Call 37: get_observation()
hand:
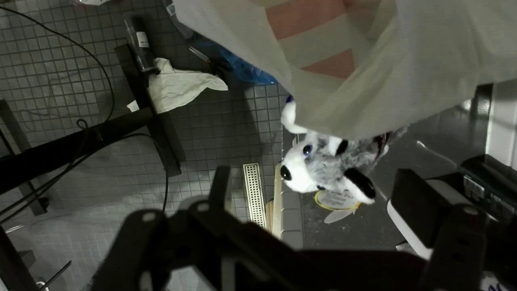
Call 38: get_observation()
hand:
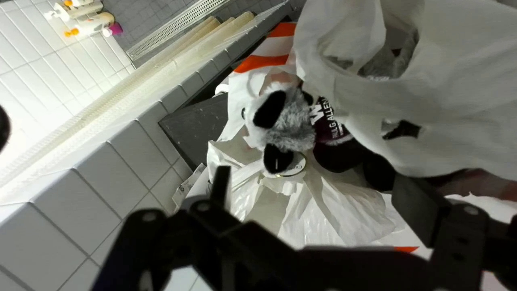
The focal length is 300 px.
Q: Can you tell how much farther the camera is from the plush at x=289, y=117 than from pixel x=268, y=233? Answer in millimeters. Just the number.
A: 150
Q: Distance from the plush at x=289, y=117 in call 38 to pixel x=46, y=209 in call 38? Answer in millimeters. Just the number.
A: 402
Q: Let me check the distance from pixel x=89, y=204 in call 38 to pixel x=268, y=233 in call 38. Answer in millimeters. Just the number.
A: 484
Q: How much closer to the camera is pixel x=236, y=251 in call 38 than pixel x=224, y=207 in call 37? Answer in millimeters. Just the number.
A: 34
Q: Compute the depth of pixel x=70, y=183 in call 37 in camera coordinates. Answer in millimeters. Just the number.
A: 1448
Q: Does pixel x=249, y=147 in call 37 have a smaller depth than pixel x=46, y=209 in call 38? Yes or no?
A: no
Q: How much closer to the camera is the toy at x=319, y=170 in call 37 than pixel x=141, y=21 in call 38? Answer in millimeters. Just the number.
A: 1407
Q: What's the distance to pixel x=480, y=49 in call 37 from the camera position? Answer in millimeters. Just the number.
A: 98
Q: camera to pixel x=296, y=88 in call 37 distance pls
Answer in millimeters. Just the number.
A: 152
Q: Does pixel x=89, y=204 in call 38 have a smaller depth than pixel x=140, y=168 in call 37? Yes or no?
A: yes
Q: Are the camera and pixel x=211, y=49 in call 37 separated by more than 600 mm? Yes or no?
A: yes
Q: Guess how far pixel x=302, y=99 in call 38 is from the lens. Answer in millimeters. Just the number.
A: 240
